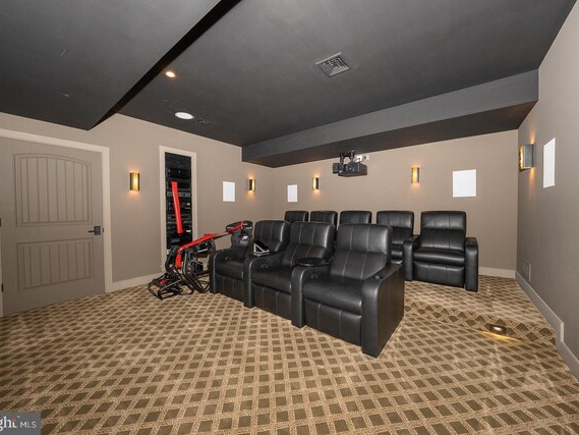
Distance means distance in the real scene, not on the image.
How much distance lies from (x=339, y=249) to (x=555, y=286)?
7.07 feet

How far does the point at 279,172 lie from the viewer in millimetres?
7267

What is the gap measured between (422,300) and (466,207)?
2646mm

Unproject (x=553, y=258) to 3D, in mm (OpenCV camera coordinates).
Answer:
(2698, 417, 2324)

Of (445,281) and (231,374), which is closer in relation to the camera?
(231,374)

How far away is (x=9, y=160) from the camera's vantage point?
330cm

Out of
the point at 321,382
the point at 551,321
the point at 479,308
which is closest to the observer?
the point at 321,382

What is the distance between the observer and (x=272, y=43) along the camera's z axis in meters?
2.36

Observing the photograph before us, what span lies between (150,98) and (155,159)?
1.37 metres

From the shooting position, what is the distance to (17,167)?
3.36 meters

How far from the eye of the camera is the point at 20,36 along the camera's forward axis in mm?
1860

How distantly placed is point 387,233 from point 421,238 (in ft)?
6.09

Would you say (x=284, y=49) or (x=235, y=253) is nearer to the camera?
(x=284, y=49)

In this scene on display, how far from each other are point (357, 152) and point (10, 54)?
521 cm

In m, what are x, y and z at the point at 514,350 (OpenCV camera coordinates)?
(2.13, 1.26, 2.17)

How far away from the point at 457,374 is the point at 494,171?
3961mm

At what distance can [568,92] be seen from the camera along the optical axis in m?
2.03

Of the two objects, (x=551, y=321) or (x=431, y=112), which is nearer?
(x=551, y=321)

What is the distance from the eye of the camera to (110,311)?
333cm

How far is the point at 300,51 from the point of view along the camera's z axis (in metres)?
2.48

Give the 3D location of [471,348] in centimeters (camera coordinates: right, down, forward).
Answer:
(177, 127, 223)

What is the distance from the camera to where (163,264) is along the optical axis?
4.80 meters

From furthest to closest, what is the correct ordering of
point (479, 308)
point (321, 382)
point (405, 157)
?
point (405, 157) > point (479, 308) > point (321, 382)
